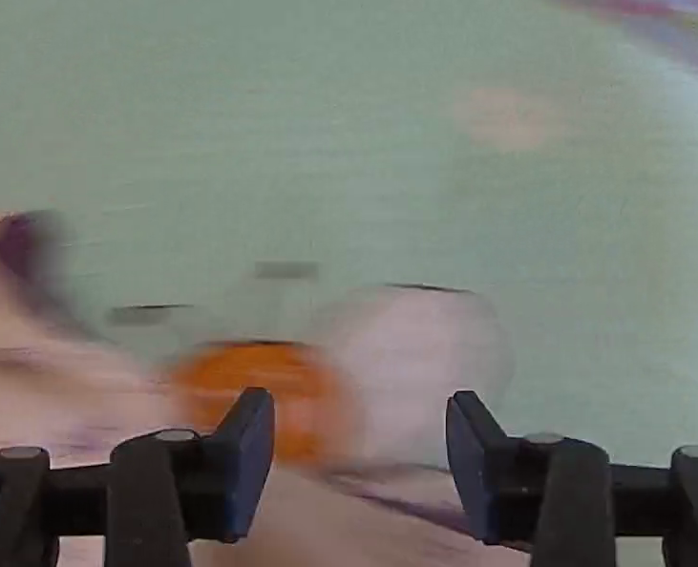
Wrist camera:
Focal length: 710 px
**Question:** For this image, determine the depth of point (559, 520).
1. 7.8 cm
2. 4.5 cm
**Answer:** 1. 7.8 cm

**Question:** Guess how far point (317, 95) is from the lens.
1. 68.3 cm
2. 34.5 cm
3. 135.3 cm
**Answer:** 2. 34.5 cm

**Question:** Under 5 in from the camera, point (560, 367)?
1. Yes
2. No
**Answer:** 2. No

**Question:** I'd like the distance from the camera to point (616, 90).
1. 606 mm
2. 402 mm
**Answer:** 2. 402 mm

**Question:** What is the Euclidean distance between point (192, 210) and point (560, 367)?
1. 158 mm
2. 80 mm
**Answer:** 1. 158 mm

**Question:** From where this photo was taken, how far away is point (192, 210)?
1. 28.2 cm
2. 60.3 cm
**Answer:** 1. 28.2 cm

